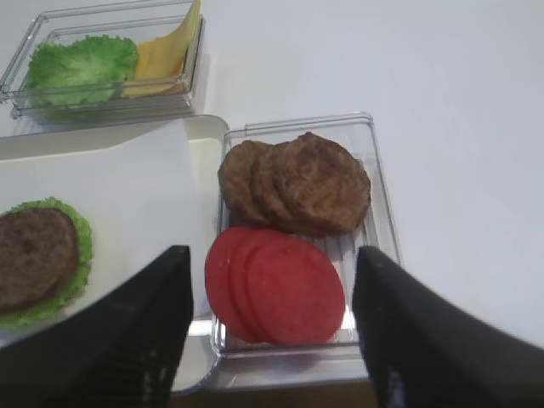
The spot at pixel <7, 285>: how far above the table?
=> Around 42 millimeters.
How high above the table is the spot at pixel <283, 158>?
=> Around 60 millimeters.
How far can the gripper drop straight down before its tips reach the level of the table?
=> Around 208 millimeters.
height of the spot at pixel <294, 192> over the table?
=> Around 58 millimeters.
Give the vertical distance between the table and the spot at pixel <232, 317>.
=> Around 47 millimeters.
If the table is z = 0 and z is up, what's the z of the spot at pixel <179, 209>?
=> Around 0 millimeters.
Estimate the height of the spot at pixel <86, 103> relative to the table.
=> Around 39 millimeters.
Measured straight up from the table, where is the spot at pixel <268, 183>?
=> Around 55 millimeters.
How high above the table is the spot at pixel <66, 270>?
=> Around 35 millimeters.
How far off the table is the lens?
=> Around 324 millimeters.
